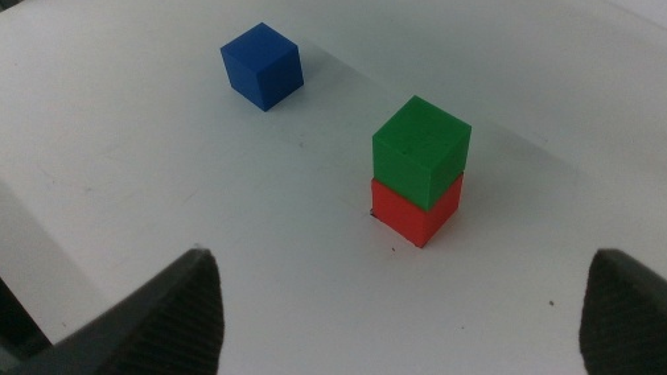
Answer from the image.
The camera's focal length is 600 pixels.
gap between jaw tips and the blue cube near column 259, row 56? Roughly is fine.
44 cm from the fingertips.
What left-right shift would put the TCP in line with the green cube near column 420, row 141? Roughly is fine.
That's 3 cm right.
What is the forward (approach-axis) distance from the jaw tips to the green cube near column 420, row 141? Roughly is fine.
Approximately 27 cm.
